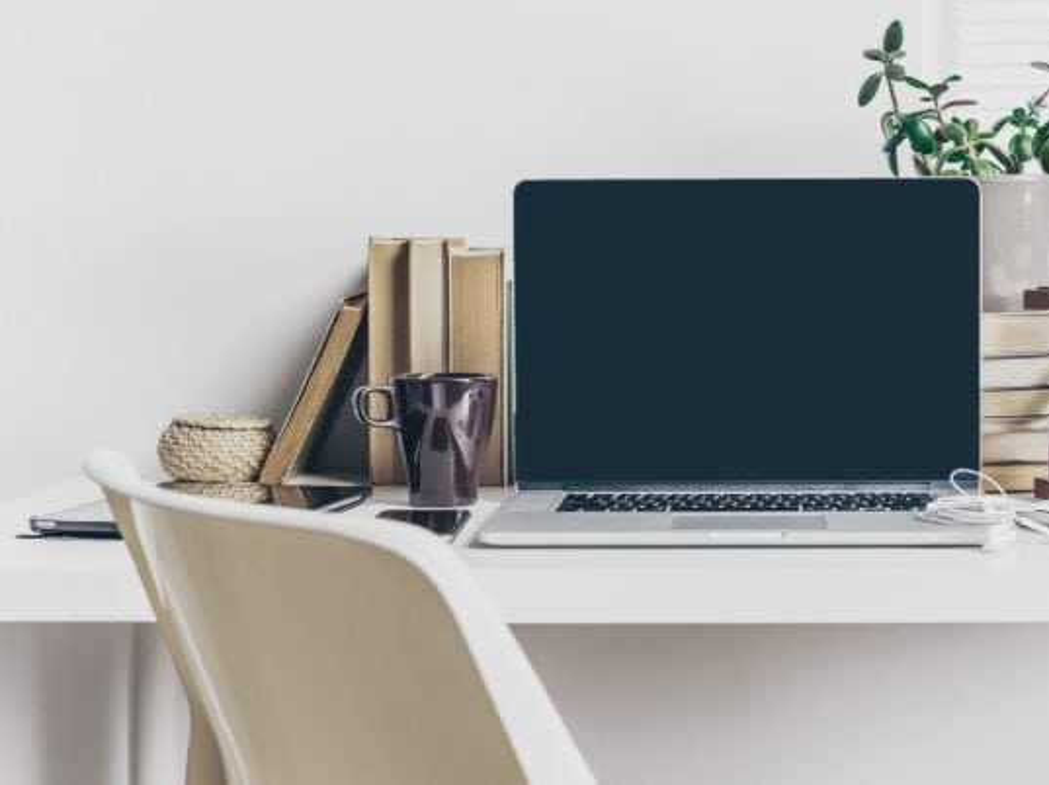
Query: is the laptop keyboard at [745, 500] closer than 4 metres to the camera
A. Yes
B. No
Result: A.
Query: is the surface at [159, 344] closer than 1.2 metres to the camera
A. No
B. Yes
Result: A.
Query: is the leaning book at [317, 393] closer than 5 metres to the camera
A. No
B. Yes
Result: B.
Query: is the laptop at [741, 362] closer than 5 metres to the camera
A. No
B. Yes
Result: B.
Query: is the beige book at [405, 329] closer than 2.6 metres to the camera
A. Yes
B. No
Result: A.
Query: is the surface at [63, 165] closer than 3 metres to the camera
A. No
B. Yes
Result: B.
